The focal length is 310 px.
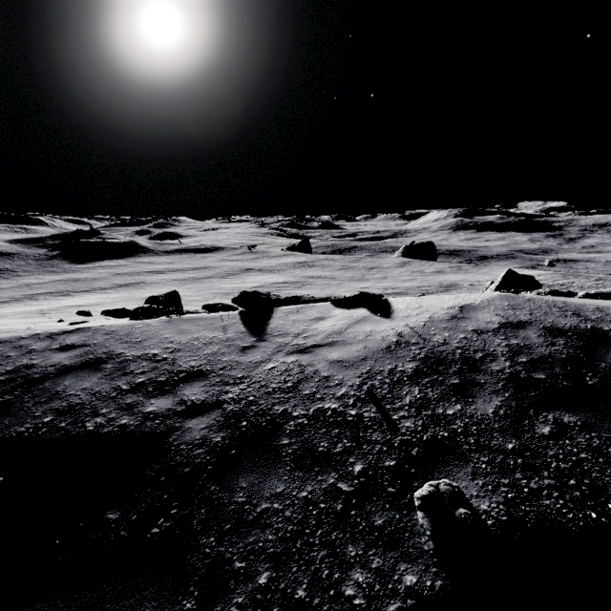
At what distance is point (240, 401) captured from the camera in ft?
15.6

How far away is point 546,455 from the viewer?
338cm

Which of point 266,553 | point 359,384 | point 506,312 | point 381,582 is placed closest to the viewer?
point 381,582

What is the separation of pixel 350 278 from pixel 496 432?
61601 millimetres

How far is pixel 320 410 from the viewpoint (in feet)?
14.3

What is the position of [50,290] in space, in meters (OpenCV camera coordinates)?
(-48.35, -2.80, 57.84)

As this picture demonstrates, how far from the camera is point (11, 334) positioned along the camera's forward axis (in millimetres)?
7352

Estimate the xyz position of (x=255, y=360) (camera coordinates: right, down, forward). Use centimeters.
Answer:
(-100, 109, 609)

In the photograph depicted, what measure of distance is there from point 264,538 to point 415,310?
5.61m

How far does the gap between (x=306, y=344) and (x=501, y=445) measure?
12.4 ft

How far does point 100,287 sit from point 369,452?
69.7m

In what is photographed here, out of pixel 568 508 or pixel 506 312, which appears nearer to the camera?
pixel 568 508

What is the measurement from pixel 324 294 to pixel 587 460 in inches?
1765

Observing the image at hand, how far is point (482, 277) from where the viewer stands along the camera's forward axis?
60.1 meters

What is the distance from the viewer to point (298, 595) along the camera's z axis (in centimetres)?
254

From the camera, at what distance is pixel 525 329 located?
573 centimetres

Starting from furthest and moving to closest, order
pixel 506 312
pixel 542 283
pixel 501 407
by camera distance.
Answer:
pixel 542 283 → pixel 506 312 → pixel 501 407

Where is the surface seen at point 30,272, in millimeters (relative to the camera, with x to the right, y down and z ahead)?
(-69758, -8342, 77375)

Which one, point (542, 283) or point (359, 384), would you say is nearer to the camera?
point (359, 384)

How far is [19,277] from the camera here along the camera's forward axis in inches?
2842

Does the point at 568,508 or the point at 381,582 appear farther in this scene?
the point at 568,508

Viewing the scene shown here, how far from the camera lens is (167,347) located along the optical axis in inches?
261

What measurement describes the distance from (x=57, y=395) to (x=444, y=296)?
27.5 feet
